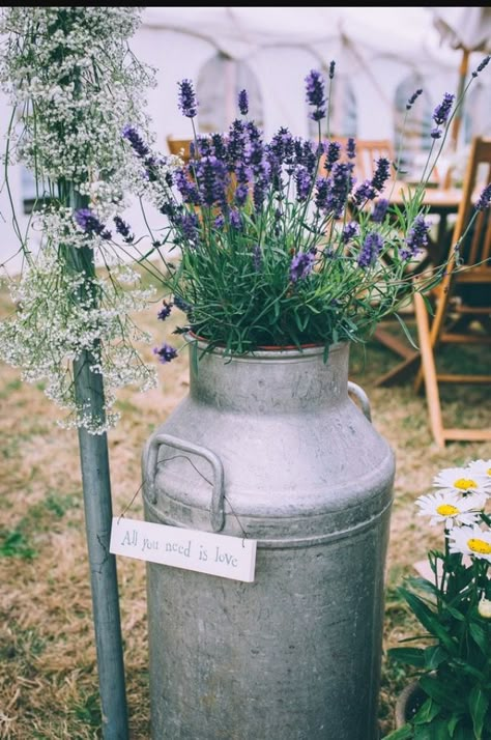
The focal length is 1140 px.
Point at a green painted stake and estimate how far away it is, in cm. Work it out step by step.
Pixel: (99, 540)
Edge pixels: (79, 204), (116, 739)
Apparent size = sqrt((116 - 79)**2 + (739 - 204)**2) = 536 px
Actual size ~ 77.9 cm
Depth = focal length * actual size / apparent size = 1140 * 77.9 / 536 = 165.7 cm
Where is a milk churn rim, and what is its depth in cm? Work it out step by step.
Pixel: (267, 350)
Edge pixels: (184, 338), (348, 344)
Apparent size = sqrt((348 - 184)**2 + (344 - 338)**2) = 164 px
Actual size ~ 21.5 cm
Depth = focal length * actual size / apparent size = 1140 * 21.5 / 164 = 149.5 cm
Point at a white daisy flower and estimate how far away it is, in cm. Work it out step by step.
Pixel: (451, 508)
Edge pixels: (416, 505), (482, 509)
Apparent size = sqrt((482 - 416)**2 + (509 - 505)**2) = 66 px
Actual size ~ 8.7 cm
Depth = focal length * actual size / apparent size = 1140 * 8.7 / 66 = 150.3 cm
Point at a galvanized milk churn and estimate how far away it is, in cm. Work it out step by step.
Pixel: (305, 561)
Edge pixels: (264, 738), (277, 352)
Apparent size = sqrt((277 - 264)**2 + (738 - 352)**2) = 386 px
Actual size ~ 51.6 cm
Depth = focal length * actual size / apparent size = 1140 * 51.6 / 386 = 152.4 cm
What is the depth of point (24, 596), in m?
2.200
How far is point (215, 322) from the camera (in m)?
1.507
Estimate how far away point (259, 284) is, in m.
1.444
